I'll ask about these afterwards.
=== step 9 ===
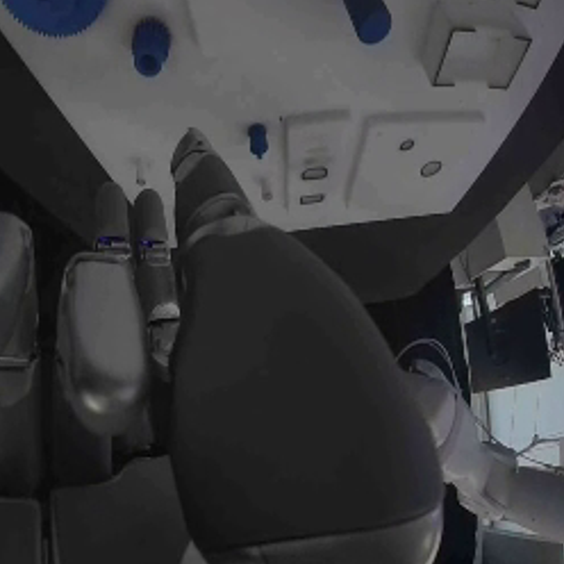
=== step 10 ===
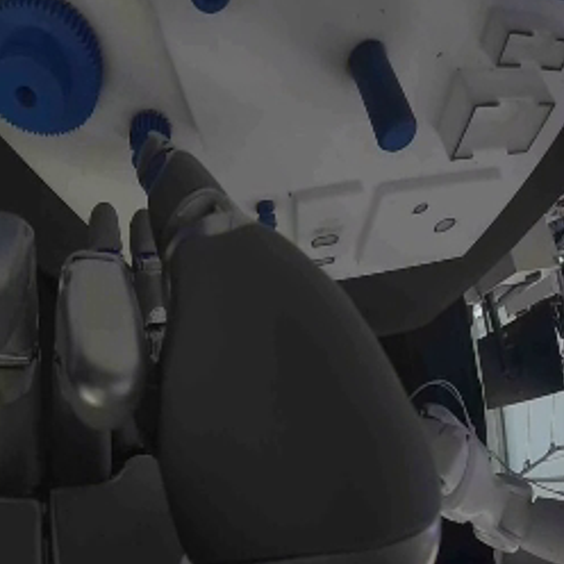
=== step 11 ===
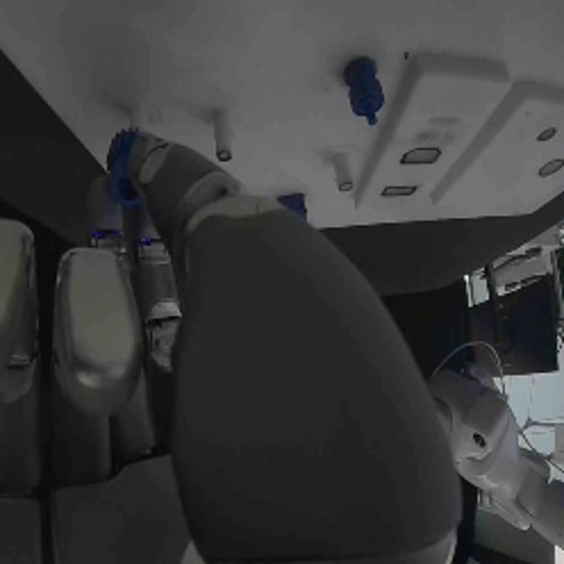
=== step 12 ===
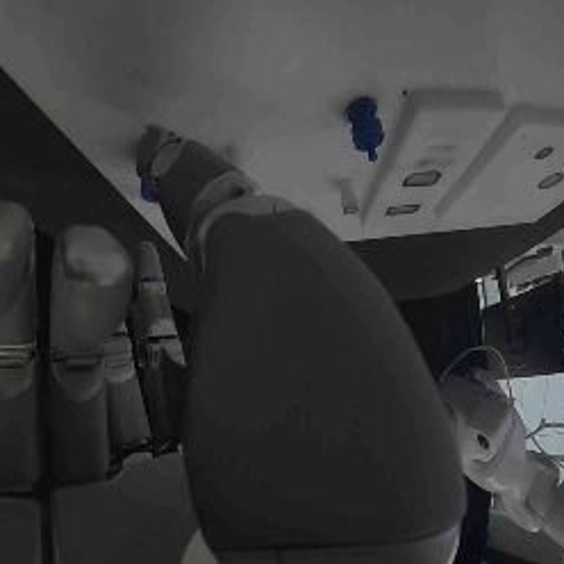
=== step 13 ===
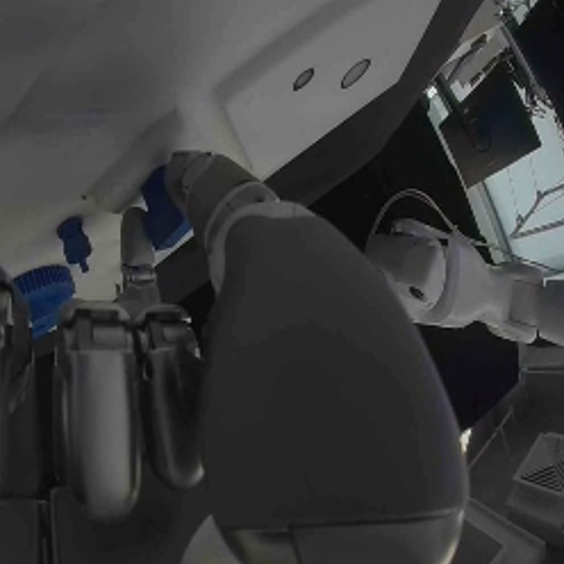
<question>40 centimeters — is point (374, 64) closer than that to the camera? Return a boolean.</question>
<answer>true</answer>
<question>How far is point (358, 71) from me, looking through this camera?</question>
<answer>About 17.4 centimeters from the camera.</answer>
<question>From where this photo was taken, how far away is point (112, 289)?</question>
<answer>26.1 centimeters, roughly.</answer>
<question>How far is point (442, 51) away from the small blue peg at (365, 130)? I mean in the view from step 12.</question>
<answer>About 4.4 centimeters.</answer>
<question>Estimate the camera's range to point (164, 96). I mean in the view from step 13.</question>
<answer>Approximately 10.1 centimeters.</answer>
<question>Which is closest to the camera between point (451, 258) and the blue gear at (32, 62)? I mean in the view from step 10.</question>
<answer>The blue gear at (32, 62), I think.</answer>
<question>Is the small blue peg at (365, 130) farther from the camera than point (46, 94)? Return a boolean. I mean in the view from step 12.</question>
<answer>true</answer>
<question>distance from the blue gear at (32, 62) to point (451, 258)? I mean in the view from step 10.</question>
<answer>Estimated: 43.2 centimeters.</answer>
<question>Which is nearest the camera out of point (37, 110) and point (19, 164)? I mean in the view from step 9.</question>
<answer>Looks like point (37, 110).</answer>
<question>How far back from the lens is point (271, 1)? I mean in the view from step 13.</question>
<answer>9.3 centimeters from the camera.</answer>
